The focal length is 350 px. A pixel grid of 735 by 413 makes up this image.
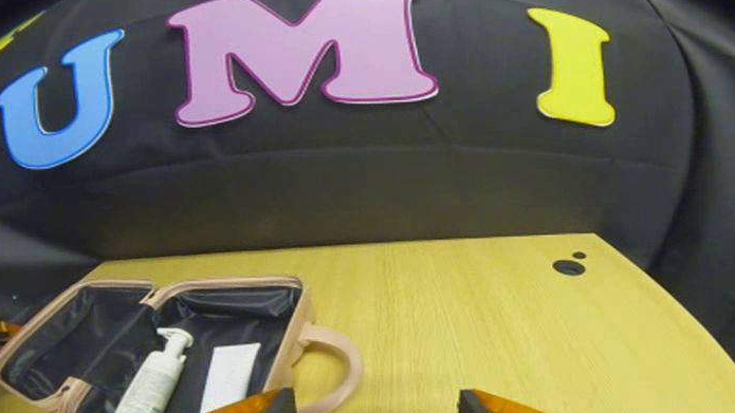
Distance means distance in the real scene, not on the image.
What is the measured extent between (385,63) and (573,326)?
1.520ft

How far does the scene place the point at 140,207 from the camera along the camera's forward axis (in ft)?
1.660

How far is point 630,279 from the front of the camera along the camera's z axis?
417 mm

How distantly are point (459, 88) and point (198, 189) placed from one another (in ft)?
1.433

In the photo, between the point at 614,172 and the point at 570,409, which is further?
the point at 614,172

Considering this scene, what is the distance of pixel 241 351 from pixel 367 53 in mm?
465

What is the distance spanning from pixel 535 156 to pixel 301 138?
1.206ft

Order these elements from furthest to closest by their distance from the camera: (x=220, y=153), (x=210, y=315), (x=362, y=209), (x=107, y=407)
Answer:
1. (x=362, y=209)
2. (x=220, y=153)
3. (x=210, y=315)
4. (x=107, y=407)

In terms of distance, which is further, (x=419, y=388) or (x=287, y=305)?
(x=287, y=305)

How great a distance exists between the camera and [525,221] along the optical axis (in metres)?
0.565

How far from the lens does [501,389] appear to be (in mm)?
263

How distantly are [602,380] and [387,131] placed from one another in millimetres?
453

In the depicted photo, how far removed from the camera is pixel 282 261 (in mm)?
554

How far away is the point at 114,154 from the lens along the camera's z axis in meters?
0.456

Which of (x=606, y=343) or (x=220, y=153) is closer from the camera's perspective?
(x=606, y=343)

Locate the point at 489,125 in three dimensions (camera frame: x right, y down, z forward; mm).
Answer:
(181, -148, 480)

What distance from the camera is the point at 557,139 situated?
491 millimetres

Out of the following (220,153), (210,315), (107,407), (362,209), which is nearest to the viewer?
(107,407)

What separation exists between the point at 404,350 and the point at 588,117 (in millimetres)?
514

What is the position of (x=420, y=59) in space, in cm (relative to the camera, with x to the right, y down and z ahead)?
(7.3, -24.2, 43.7)

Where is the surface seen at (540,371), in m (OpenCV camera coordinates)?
(0.185, 0.185, 0.277)

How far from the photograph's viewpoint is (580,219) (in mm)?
563

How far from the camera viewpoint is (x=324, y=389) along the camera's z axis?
28.3 cm
